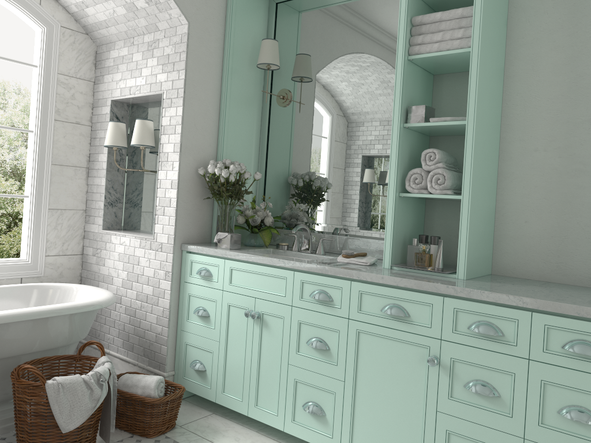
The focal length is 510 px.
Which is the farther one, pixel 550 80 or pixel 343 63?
pixel 343 63

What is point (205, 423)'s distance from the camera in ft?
11.1

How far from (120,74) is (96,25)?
0.46 meters

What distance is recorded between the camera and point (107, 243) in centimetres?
421

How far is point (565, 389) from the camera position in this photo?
218 centimetres

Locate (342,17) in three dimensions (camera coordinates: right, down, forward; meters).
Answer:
(0.35, -1.37, 3.83)

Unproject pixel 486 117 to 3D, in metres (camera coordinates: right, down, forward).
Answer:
(1.08, -0.47, 2.88)

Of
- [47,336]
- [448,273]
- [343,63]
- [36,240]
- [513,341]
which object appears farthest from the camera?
[36,240]

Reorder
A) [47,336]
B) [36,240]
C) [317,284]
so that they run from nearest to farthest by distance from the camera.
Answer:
[317,284] → [47,336] → [36,240]

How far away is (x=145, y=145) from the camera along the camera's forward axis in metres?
3.83

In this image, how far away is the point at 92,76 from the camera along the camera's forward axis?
442cm

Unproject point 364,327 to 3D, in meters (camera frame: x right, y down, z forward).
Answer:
(0.38, 0.69, 2.78)

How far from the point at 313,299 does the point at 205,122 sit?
165cm

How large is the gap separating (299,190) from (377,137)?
0.77 m

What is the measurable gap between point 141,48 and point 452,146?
2502 millimetres

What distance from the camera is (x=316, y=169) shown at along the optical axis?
392cm

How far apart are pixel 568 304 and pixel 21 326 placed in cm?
293

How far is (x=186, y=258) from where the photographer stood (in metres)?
3.71

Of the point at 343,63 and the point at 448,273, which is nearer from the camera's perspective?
the point at 448,273

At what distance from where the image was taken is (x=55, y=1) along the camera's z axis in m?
4.14

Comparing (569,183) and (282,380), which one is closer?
(569,183)

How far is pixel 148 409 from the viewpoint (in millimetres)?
3092

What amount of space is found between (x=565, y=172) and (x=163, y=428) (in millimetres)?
2834
